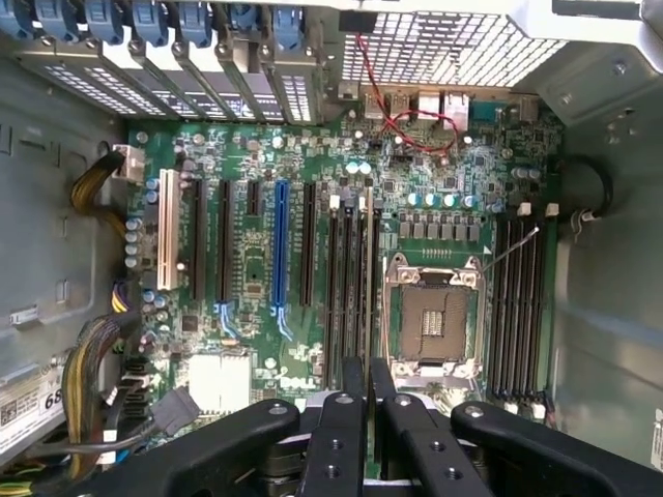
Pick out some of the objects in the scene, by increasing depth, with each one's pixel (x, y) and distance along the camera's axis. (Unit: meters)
1. blue plastic latch: [149, 18], 0.173 m
2. blue plastic latch: [104, 18], 0.173 m
3. blue plastic latch: [195, 18], 0.173 m
4. blue plastic latch: [287, 32], 0.177 m
5. blue plastic latch: [243, 18], 0.180 m
6. multicolored cable bundle: [84, 192], 0.231 m
7. red wire: [390, 123], 0.262 m
8. green computer motherboard: [264, 257], 0.302 m

